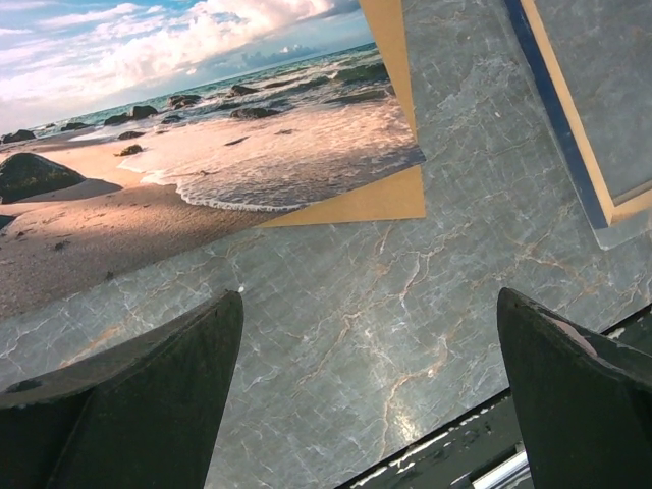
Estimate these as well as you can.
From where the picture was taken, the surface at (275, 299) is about thirty-three centimetres away.
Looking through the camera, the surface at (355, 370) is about thirty-three centimetres away.
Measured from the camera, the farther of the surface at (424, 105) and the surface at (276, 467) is the surface at (424, 105).
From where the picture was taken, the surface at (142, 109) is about thirty-two centimetres away.
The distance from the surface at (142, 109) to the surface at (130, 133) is two centimetres.
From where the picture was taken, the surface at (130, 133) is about thirty-one centimetres away.
